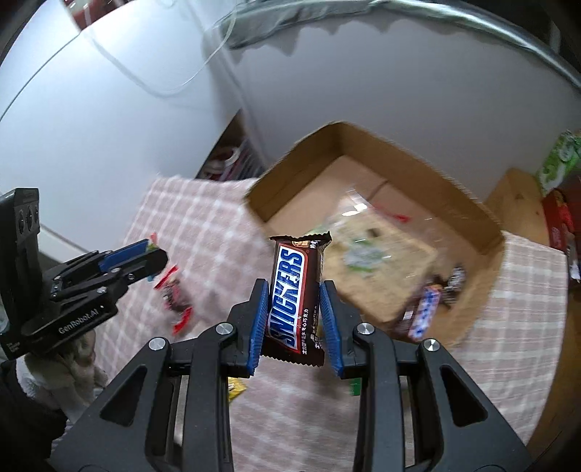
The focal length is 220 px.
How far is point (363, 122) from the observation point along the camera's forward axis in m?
0.606

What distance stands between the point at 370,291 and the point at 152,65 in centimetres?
59.8

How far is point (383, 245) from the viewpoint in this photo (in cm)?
18.3

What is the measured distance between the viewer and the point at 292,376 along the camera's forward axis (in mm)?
205

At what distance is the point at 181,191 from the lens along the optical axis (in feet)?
1.210

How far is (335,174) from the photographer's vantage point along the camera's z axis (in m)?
0.296

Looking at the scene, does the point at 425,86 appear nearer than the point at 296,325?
No

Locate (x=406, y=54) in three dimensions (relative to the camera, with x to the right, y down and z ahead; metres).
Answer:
(0.272, -0.413, 0.354)

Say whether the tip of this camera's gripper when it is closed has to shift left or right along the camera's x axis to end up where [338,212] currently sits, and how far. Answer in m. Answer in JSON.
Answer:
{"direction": "right", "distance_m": 0.042}

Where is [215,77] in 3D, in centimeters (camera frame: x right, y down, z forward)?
(-22.9, -45.5, 53.2)

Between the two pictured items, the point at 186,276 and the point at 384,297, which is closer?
the point at 384,297

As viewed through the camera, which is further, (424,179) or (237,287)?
(237,287)

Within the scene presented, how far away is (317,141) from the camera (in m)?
0.272

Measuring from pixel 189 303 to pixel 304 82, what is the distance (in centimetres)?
60.9

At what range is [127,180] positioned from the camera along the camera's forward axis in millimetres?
376

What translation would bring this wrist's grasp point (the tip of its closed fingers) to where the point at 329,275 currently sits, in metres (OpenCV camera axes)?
(0.034, 0.007, 0.074)

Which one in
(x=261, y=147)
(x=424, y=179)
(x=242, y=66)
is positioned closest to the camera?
(x=424, y=179)

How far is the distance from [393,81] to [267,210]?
19.17 inches

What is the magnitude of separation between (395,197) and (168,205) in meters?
0.373

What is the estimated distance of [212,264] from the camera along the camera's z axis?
0.289m

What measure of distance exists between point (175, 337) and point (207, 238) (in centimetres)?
15.1

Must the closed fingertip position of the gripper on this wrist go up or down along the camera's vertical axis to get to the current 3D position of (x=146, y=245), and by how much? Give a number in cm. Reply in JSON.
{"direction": "up", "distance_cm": 2.1}

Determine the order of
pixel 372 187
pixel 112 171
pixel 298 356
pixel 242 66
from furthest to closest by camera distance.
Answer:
pixel 242 66
pixel 112 171
pixel 372 187
pixel 298 356

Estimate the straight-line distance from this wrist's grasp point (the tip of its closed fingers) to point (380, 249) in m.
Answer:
0.095

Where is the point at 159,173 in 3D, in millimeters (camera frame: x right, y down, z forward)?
(-317, -136, 460)

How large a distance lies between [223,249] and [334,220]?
0.164 metres

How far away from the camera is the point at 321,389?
0.192m
